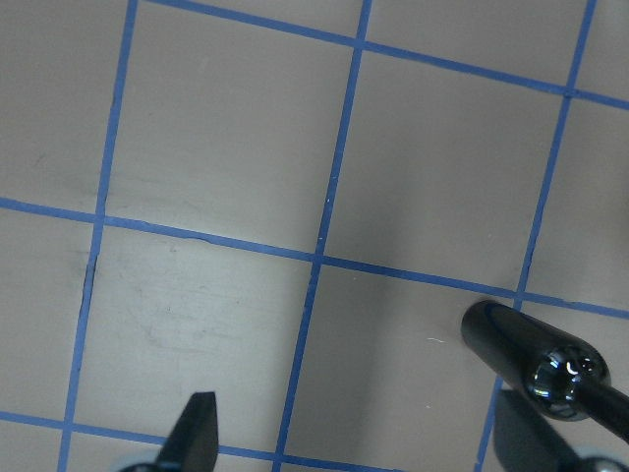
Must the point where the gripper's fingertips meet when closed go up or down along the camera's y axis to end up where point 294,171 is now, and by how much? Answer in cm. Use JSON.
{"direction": "up", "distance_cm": 12.9}

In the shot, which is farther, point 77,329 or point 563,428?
point 563,428

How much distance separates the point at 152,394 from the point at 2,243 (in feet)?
0.759

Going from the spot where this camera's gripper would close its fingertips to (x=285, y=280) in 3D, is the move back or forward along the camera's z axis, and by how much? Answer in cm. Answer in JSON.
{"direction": "forward", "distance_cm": 35.2}

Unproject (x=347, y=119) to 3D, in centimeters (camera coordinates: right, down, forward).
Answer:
(3.1, -12.7, 50.0)

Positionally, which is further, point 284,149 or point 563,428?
point 563,428

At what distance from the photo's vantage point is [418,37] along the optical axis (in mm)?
497

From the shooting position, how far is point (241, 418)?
0.524 m

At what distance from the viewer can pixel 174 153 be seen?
49.1cm

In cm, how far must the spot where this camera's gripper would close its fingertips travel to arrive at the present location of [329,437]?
41.3

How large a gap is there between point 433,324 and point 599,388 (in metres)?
0.207

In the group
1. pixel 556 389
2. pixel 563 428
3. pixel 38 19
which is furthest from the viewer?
pixel 563 428

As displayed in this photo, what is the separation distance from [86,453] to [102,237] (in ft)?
0.818

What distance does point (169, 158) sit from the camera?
49.1cm

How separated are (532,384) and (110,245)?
0.436 meters

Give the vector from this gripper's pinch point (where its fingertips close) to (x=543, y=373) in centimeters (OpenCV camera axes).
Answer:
(17.2, 5.5, 21.3)

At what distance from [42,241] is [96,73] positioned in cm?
18.9

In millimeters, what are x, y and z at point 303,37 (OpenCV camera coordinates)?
(-17, -212, 489)

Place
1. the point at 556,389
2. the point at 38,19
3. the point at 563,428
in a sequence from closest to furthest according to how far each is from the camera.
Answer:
the point at 556,389, the point at 38,19, the point at 563,428

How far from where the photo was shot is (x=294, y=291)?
514 millimetres

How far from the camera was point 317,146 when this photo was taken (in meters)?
0.500

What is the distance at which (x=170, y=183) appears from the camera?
19.42 inches

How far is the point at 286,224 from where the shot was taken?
1.661 ft

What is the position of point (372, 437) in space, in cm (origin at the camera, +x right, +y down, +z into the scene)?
(6.4, 23.8, 53.7)

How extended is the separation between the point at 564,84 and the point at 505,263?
21.3cm

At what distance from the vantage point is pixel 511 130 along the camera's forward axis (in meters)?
0.513

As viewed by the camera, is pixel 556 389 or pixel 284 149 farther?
pixel 284 149
